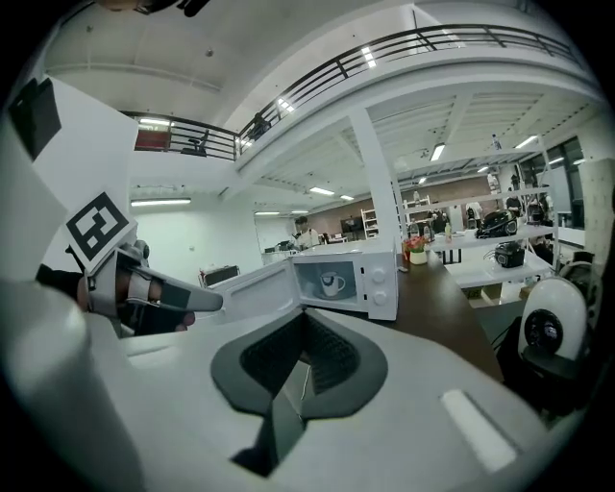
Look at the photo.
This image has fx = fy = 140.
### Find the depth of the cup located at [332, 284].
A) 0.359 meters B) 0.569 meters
B

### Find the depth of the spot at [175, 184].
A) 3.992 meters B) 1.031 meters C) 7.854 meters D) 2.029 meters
D

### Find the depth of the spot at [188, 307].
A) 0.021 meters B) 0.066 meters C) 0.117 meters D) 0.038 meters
C

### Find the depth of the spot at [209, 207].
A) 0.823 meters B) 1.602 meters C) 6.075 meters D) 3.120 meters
D

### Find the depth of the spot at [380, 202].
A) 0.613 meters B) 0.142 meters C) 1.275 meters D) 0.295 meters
C

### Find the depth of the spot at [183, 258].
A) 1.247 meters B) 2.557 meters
B

